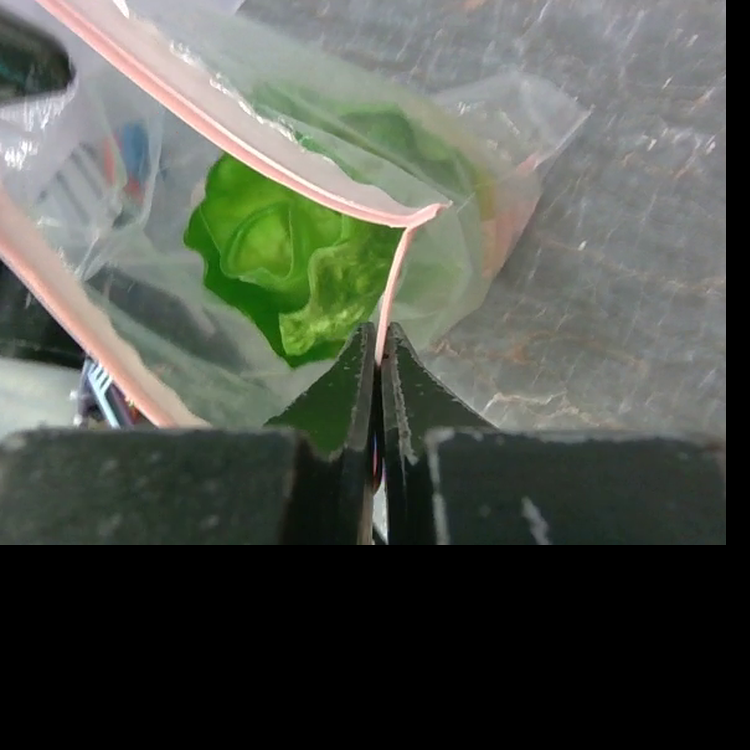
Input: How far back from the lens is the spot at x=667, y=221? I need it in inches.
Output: 11.7 inches
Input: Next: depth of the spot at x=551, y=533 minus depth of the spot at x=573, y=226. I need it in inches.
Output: -11.6 inches
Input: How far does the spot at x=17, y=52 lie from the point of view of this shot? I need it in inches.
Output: 5.7 inches
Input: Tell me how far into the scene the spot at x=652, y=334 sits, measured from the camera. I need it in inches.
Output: 11.2 inches
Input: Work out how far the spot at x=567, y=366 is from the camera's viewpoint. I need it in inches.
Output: 11.8 inches
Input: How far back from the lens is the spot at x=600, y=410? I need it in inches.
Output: 11.2 inches
